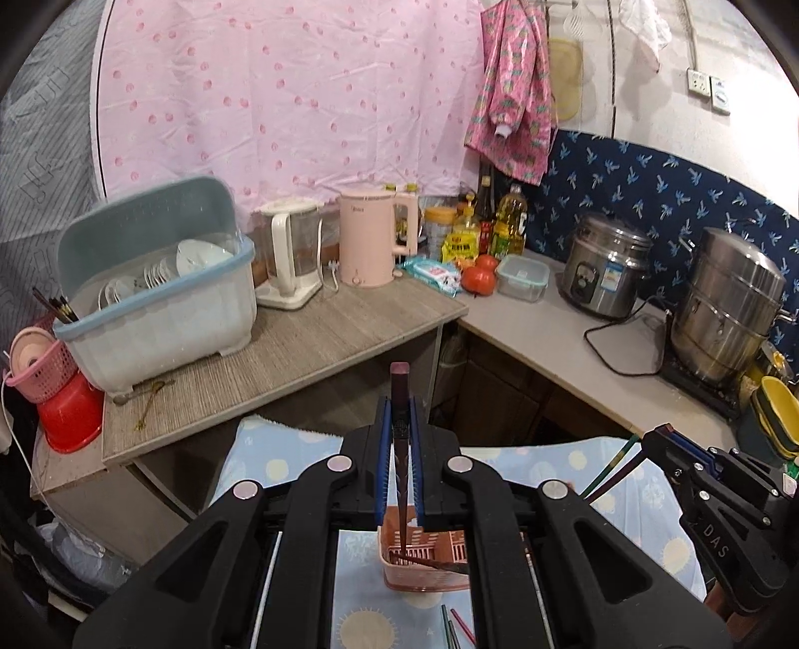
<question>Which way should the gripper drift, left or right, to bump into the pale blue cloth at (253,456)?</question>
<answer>left</answer>
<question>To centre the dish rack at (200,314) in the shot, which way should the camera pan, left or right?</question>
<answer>left</answer>
